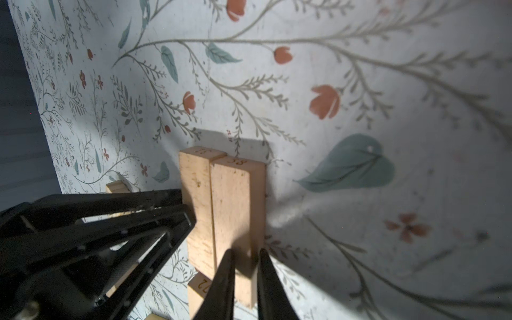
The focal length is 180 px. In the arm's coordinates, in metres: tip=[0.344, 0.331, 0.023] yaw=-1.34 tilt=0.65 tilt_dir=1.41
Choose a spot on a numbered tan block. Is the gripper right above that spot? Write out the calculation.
Numbered tan block: pixel (237, 175)
Going straight down, the gripper lands at: (245, 258)
Offset right in the picture ~ -0.001 m
Offset up in the picture ~ 0.044 m
Picture right, in the arm's axes = (cos(yaw), sin(yaw)) = (cos(-1.34), sin(-1.34)) = (0.229, -0.973)
Picture up, in the arm's axes = (-sin(yaw), cos(yaw)) = (0.973, 0.229)
Move = offset right * picture right + offset up * picture up = -0.001 * (0.229, -0.973) + 0.044 * (0.973, 0.229) = (0.043, 0.011) m
New position = tip + move = (0.344, 0.331) + (0.043, 0.011) = (0.387, 0.342) m
Distance to move = sqrt(0.043**2 + 0.011**2) = 0.044 m
Lined up (within 0.02 m)? 0.044 >= 0.02, so no
